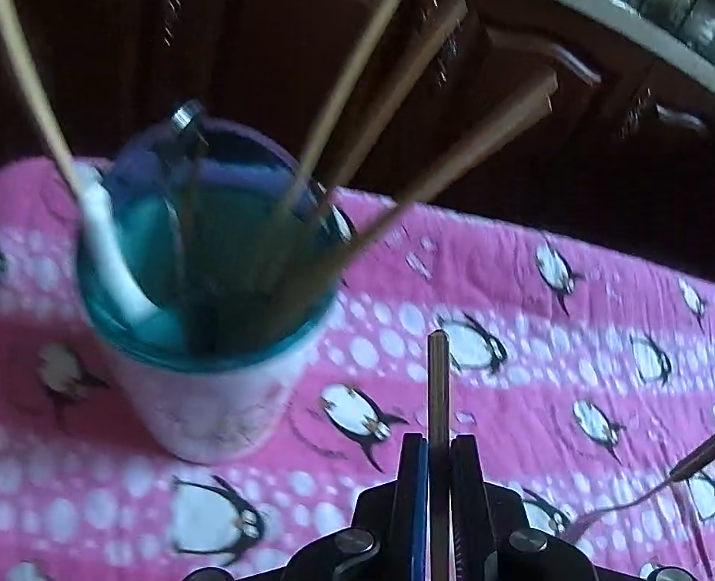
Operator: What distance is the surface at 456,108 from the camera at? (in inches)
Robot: 30.2 in.
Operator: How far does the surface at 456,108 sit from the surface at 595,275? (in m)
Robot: 0.483 m.
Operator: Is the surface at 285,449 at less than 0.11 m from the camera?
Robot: No.
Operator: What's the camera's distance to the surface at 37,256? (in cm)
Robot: 28.4 cm.
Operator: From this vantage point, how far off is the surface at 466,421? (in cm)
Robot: 30.2 cm.
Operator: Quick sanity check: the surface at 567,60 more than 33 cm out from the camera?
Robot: Yes.
